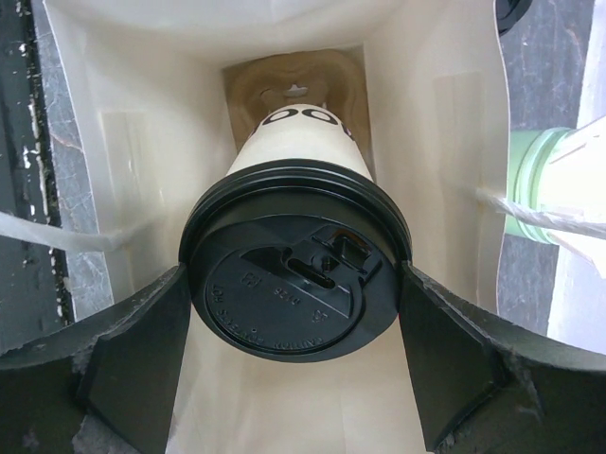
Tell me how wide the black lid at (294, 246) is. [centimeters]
around 7.5 centimeters
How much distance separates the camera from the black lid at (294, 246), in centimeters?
around 13.1 centimeters
